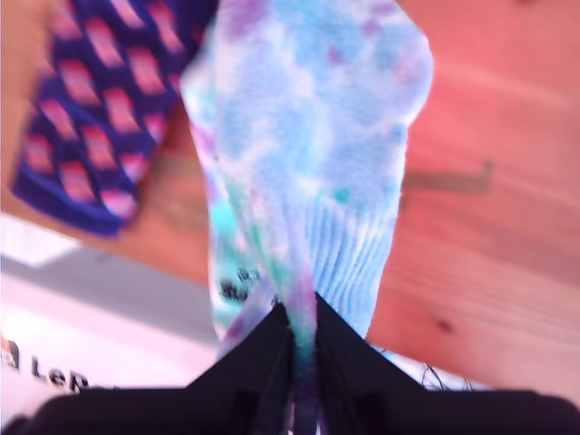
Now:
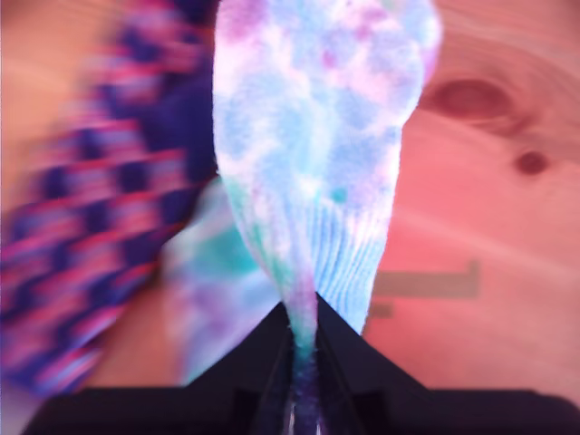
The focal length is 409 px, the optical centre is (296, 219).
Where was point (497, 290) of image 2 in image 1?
[485, 104]
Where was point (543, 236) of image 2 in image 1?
[533, 46]
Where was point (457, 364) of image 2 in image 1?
[443, 176]
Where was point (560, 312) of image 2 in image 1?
[544, 122]
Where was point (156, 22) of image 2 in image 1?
out of view
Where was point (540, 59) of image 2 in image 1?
out of view
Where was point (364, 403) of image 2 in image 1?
on the gripper
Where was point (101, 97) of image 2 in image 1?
out of view
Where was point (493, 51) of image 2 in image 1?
out of view
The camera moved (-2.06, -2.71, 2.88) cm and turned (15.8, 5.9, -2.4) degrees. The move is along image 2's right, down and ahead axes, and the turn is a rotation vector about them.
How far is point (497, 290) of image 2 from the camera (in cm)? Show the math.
In image 1: (485, 104)
Lens distortion: small
Corrected for the turn = (485, 104) rotated by (-15.8, -5.9, 2.4) degrees = (432, 228)
Disparity in x = 432 - 497 = -65 px
Pixels from centre = 432 - 296 = 136 px
Depth = (focal length × move right - pixels from centre × move ahead) / disparity = (409 × (-2.06) - 136 × 2.88) / (-65) = (-842.54 - 391.68) / (-65) = -1234.22 / (-65) = 19.0 cm
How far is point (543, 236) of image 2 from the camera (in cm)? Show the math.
In image 1: (533, 46)
Lens distortion: small
Corrected for the turn = (533, 46) rotated by (-15.8, -5.9, 2.4) degrees = (470, 181)
Disparity in x = 470 - 543 = -73 px
Pixels from centre = 470 - 296 = 174 px
Depth = (focal length × move right - pixels from centre × move ahead) / disparity = (409 × (-2.06) - 174 × 2.88) / (-73) = (-842.54 - 501.12) / (-73) = -1343.66 / (-73) = 18.4 cm
